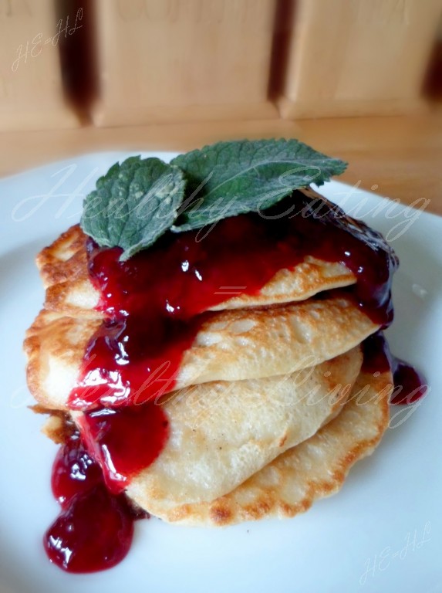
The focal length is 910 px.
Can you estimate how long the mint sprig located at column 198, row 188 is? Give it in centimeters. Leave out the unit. 7.1
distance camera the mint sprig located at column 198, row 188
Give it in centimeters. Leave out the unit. 24.5
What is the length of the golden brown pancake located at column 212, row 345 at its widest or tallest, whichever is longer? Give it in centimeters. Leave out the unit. 8.9
